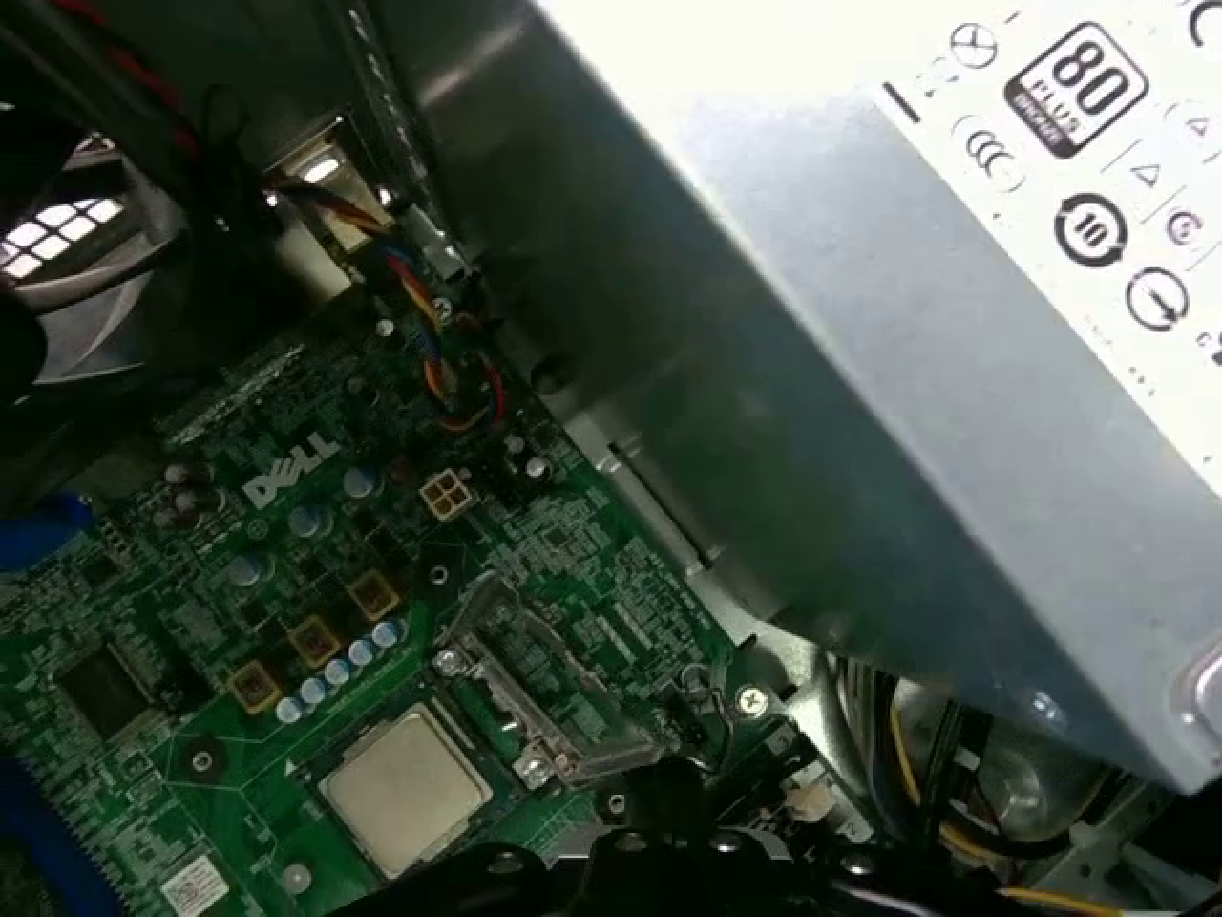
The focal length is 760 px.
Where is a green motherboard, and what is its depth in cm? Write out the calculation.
Position in the image: (350, 639)
Edges: (90, 851), (604, 479)
Apparent size = √((604 − 90)² + (851 − 479)²) = 634 px
True size ≈ 15.9 cm
Depth = focal length × true size ÷ apparent size = 760 × 15.9 ÷ 634 = 19.1 cm
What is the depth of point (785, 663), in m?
0.212
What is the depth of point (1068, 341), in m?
0.065
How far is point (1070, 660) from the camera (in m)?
0.063
